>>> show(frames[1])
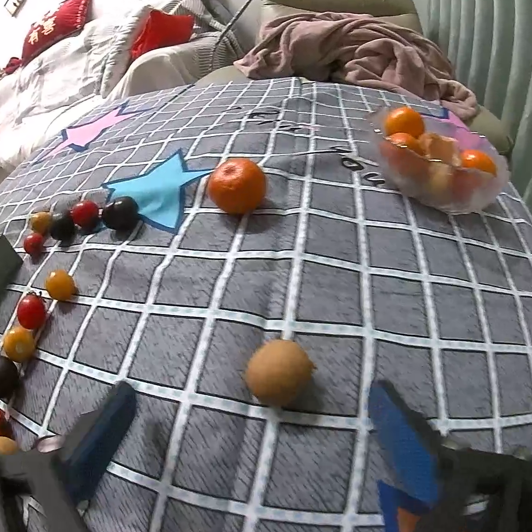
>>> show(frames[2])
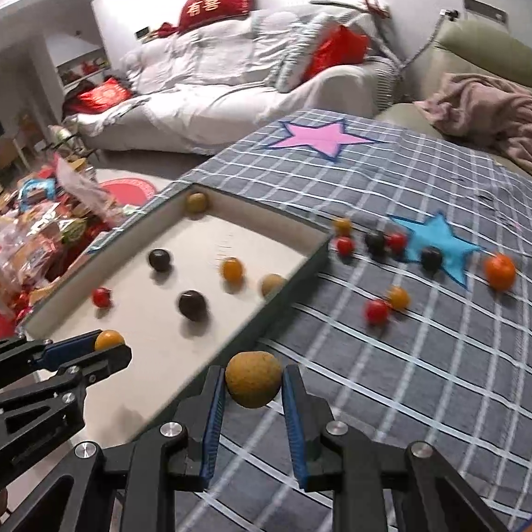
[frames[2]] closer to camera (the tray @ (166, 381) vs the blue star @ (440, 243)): The tray
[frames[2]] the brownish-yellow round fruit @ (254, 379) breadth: 2 centimetres
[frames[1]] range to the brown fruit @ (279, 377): 10 centimetres
